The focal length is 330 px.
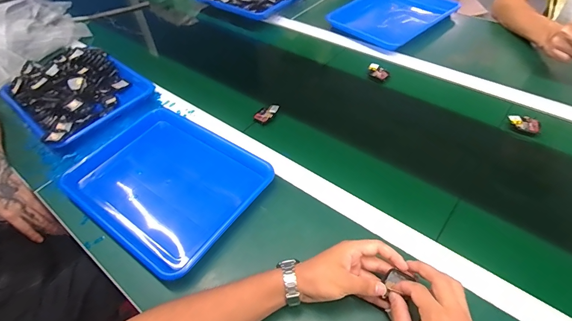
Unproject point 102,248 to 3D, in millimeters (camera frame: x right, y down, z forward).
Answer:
(-295, 141, 527)

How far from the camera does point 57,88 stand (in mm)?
718

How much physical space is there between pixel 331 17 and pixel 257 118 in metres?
0.41

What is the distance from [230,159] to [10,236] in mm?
448

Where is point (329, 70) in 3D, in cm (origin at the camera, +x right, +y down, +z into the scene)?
(22.9, -47.3, 171.8)

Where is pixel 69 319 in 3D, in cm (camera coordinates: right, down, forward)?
(-39.6, 29.1, 60.1)

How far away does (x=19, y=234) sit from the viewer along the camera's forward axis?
0.64 m

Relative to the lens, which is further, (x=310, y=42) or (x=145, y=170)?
(x=310, y=42)

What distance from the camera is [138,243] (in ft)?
1.68

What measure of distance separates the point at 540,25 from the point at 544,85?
0.14 metres

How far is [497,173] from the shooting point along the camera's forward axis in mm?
1055

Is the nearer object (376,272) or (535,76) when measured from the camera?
(376,272)

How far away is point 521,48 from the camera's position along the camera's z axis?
0.82 m

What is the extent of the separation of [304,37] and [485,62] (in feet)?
1.98

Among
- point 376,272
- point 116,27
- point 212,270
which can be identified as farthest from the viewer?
point 116,27

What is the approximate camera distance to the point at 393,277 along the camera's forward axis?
1.359ft

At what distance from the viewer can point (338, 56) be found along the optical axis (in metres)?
1.30

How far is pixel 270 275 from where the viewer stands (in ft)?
1.34

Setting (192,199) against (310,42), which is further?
(310,42)

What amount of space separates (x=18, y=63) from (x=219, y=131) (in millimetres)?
536

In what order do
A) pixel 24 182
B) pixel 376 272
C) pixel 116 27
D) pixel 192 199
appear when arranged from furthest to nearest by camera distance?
pixel 116 27
pixel 24 182
pixel 192 199
pixel 376 272

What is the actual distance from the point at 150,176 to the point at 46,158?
227mm

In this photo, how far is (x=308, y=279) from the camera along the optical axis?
1.315ft
